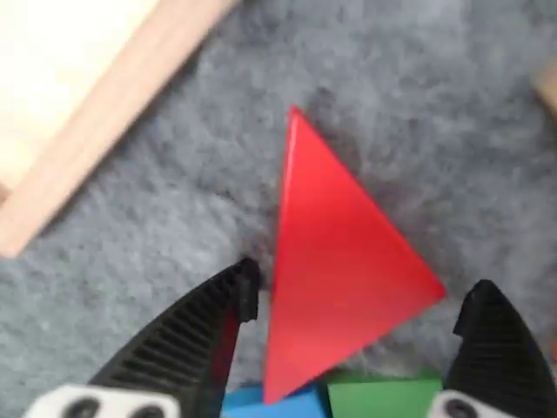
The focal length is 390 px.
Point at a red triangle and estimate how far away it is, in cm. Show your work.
Pixel: (341, 262)
Opposite edges: (275, 255), (429, 268)
Size in the image = √((429 - 275)² + (268 - 255)²) = 155 px
Real size ≈ 4.2 cm
Distance = focal length × real size / size in the image = 390 × 4.2 / 155 = 10.6 cm
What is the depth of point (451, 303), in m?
0.120
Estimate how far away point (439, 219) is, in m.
0.106
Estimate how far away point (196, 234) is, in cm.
11.1
